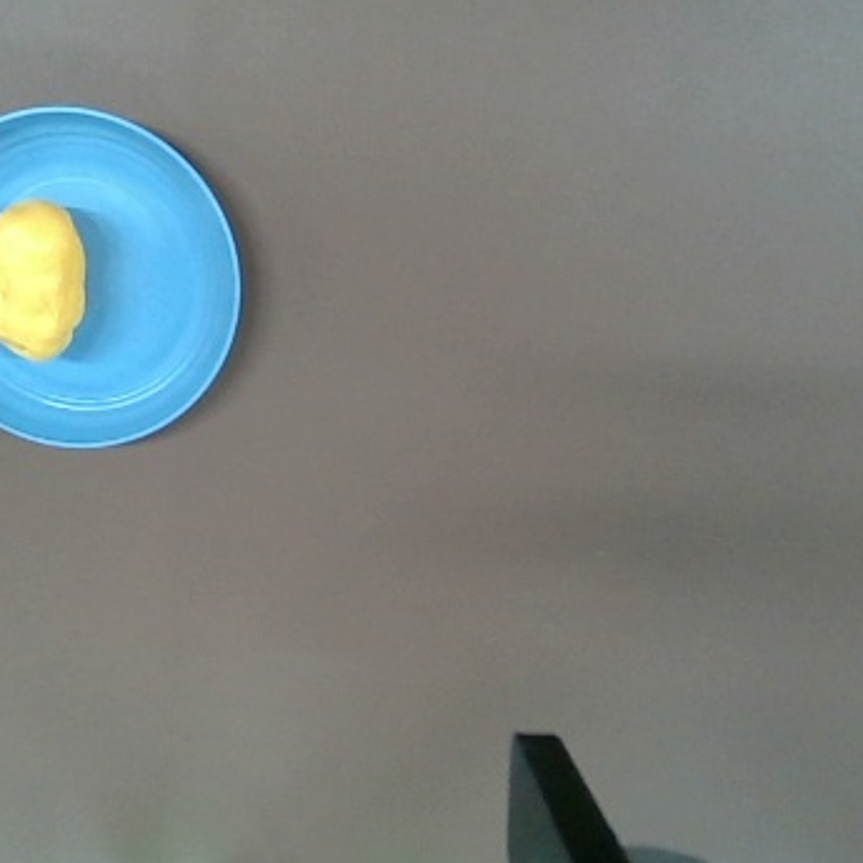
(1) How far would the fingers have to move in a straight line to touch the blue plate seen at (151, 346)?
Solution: approx. 43.9 cm
